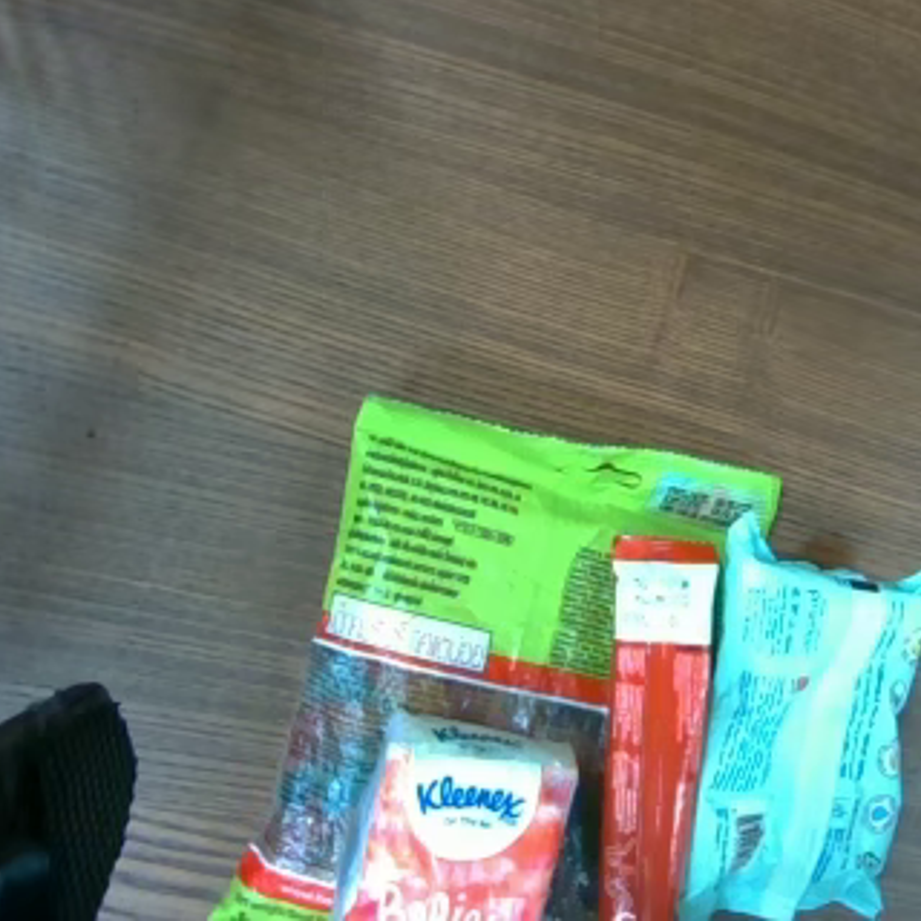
side offset from the jaws to the green packet at (487, 507):
3.4 cm to the left.
side offset from the jaws to the pale teal plastic packet at (801, 804):
6.4 cm to the right.
the pale teal plastic packet at (801, 804) offset from the gripper tips along pointing direction:
13.7 cm.
the green packet at (487, 507) depth estimate:
28.6 cm.
the pale teal plastic packet at (801, 804) vertical offset from gripper line, end-effector frame:
16.9 cm down.
